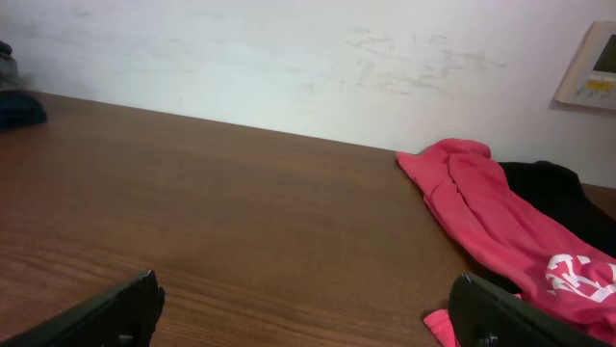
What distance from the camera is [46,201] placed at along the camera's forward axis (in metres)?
0.370

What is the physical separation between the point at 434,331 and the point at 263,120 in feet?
1.558

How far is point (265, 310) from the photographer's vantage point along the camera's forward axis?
0.277 meters

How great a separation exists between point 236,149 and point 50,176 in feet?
0.856

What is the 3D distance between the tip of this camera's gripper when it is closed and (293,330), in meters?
0.195

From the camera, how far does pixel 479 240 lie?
0.369 m

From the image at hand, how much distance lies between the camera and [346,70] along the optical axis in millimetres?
557

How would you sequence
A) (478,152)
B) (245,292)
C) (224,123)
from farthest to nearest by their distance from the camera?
(224,123) > (478,152) > (245,292)

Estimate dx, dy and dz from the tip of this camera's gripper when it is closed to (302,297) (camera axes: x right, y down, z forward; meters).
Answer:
(-0.002, 0.082, 0.199)

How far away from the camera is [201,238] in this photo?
345 millimetres

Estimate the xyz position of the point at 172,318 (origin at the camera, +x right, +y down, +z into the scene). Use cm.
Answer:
(-11.1, 12.2, 26.0)

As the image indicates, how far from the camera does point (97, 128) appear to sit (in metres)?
0.556

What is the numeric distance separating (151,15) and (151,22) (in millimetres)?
12

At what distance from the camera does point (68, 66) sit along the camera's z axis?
63.9cm

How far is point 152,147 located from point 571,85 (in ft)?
2.282

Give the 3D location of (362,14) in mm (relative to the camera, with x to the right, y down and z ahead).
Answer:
(94, -259, 512)

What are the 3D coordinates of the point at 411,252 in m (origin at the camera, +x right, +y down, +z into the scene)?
(0.124, 0.093, 0.364)

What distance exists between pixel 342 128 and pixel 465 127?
22.6cm

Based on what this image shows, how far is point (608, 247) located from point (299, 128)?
0.493 m

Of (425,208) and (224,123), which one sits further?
(224,123)

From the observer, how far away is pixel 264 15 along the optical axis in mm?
536

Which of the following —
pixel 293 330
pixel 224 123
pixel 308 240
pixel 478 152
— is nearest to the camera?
pixel 293 330

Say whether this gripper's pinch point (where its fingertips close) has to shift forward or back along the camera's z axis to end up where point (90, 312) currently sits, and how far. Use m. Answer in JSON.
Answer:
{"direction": "back", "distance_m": 0.029}

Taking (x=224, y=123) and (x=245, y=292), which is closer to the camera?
(x=245, y=292)

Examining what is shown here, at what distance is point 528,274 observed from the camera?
0.309 m

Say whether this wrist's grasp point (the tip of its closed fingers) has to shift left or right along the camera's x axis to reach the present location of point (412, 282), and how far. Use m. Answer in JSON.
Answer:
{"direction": "right", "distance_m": 0.112}

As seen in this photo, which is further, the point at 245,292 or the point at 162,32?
the point at 162,32
